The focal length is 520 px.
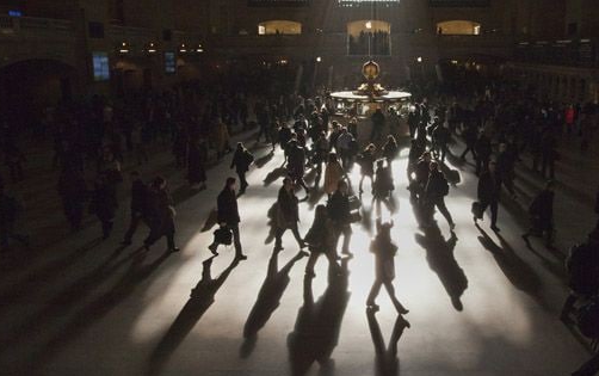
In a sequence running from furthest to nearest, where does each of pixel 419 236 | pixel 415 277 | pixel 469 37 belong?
pixel 469 37 > pixel 419 236 > pixel 415 277

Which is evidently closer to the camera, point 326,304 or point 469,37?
point 326,304

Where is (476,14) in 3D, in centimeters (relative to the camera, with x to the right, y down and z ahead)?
(1612, -1573, 4476)

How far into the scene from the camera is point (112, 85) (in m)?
24.5

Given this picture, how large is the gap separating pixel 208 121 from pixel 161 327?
11774mm

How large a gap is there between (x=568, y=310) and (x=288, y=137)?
343 inches

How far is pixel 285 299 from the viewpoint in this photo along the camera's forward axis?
6.96 m

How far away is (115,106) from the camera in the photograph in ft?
70.5

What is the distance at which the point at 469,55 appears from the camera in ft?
123

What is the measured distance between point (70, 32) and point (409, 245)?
18.4m

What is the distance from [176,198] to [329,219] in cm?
484

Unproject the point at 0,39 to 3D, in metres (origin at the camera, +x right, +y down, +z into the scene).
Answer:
(-9.33, -4.76, 17.71)

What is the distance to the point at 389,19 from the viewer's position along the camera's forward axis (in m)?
46.1

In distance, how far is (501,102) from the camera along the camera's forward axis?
19910 mm

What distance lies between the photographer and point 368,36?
41546mm

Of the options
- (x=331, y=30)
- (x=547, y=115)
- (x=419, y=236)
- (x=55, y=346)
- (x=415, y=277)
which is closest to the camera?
(x=55, y=346)

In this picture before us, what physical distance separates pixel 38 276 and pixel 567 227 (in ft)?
27.4

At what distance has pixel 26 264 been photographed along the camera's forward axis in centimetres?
849

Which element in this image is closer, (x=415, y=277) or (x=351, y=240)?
(x=415, y=277)

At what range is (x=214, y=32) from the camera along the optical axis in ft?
131

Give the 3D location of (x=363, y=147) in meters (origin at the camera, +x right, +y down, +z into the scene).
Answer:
(2.00, -1.26, 15.97)

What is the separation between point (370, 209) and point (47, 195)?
23.1 ft

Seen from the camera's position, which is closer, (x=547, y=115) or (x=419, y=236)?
(x=419, y=236)
